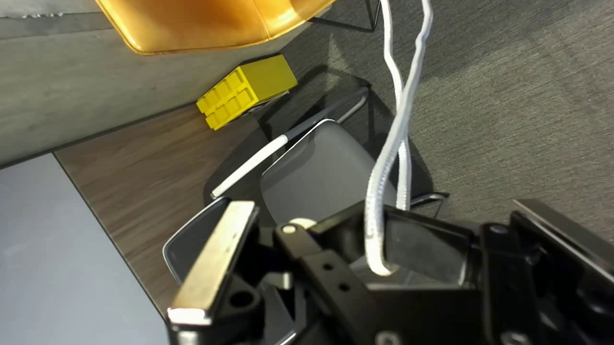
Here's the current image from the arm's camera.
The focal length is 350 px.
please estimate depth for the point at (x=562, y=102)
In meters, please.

1.113 meters

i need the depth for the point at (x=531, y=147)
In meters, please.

1.205 meters

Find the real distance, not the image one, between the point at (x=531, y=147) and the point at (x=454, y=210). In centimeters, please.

36.3 centimeters

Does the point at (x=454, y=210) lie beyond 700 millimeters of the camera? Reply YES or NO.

YES

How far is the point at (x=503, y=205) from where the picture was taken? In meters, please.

1.316 meters

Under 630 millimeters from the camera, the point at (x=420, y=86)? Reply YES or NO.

NO

